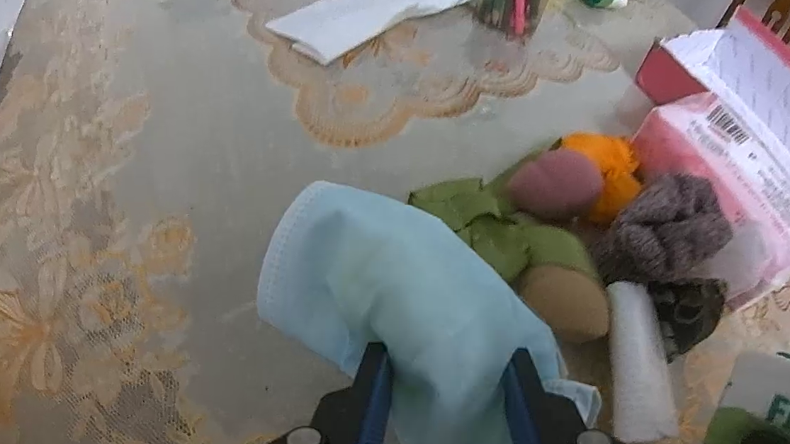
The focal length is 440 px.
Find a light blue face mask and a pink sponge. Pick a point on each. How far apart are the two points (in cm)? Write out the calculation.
Light blue face mask: at (356, 265), depth ≈ 11.9 cm
Pink sponge: at (557, 186), depth ≈ 22.3 cm
Gap across the image ≈ 9.2 cm
Depth gap = 22.3 - 11.9 = 10.4 cm
Straight-line distance = sqrt(gap across the image^2 + depth gap^2) = sqrt(9.2^2 + 10.4^2) = 13.9 cm
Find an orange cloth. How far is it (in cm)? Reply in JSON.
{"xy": [612, 154], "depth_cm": 25.0}
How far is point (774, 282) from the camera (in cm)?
20.7
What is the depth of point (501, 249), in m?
0.196
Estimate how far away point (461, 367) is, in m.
0.110
